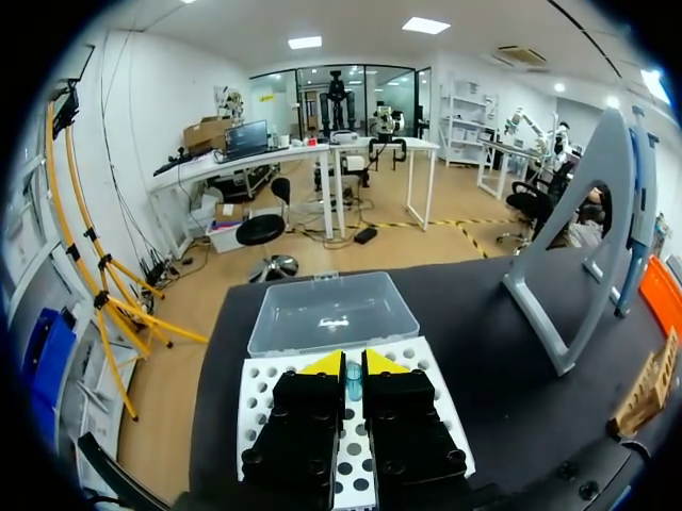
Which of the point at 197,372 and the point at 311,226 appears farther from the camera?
the point at 311,226

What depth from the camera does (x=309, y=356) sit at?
0.464ft

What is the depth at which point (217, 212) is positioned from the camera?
1.530 metres

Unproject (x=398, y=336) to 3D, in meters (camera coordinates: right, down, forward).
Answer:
(0.032, 0.050, 0.154)

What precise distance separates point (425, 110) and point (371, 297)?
564.3cm

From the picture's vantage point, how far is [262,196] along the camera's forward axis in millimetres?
2700

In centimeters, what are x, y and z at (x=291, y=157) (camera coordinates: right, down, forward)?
(-40.5, -72.8, 133.9)

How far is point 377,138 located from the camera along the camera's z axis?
4.539 feet

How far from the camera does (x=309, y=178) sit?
3151mm

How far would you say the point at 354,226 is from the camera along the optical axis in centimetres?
196.8

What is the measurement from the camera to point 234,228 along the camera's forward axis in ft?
5.184

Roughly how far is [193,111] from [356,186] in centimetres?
256.0

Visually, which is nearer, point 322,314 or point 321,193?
point 322,314

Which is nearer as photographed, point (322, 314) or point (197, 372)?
point (322, 314)

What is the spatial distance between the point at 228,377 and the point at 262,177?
128.35 inches

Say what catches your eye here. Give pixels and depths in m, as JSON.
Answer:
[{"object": "white tip box", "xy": [427, 361], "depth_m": 0.135}]

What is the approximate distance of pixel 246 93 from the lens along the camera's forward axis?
345.4cm

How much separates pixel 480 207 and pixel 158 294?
331.4 centimetres
